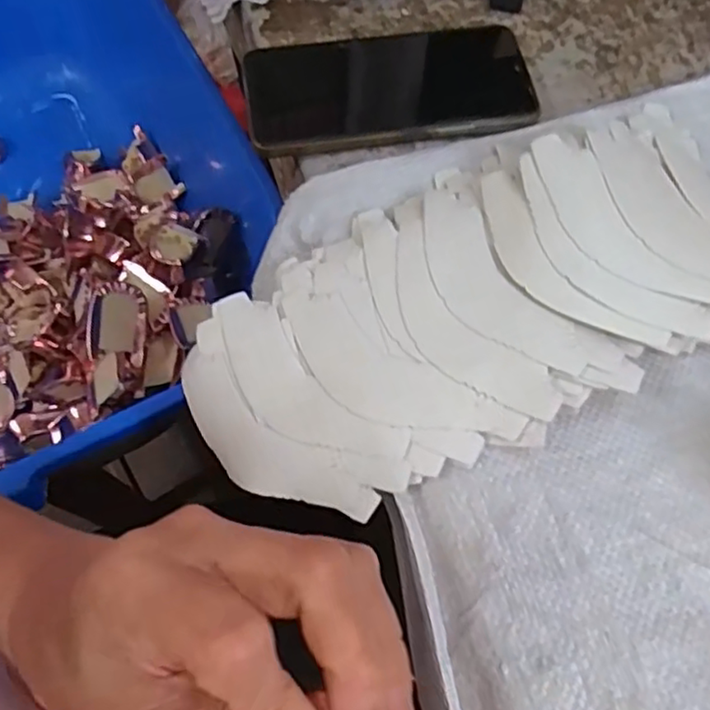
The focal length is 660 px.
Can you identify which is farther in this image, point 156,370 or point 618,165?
point 156,370

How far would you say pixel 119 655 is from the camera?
173 millimetres

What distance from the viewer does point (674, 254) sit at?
30.3 centimetres

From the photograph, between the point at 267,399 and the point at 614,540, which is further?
the point at 267,399

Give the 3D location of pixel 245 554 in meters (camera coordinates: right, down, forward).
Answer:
(-0.029, 0.052, 0.171)

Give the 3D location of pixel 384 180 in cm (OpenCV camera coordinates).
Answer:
(1.6, -9.4, 35.4)

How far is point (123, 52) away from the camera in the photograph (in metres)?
0.69

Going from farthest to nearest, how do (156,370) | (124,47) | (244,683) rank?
(124,47), (156,370), (244,683)

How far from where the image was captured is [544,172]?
0.32m

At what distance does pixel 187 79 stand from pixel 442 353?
0.51 m

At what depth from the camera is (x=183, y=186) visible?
602 millimetres

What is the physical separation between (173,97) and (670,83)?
1.636ft

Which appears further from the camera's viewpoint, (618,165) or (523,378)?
(618,165)

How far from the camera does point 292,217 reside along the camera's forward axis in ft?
1.16

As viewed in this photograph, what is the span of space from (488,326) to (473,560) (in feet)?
0.34

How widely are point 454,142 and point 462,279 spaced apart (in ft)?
0.33

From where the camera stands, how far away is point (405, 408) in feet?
0.96

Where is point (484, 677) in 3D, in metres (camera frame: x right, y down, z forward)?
(0.052, 0.129, 0.262)

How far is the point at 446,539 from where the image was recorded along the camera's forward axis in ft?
0.92

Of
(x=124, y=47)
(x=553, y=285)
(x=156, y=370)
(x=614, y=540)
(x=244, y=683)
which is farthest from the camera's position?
(x=124, y=47)

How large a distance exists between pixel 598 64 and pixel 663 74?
0.04m

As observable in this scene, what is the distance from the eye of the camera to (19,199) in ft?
2.19

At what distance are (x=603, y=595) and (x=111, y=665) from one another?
190mm
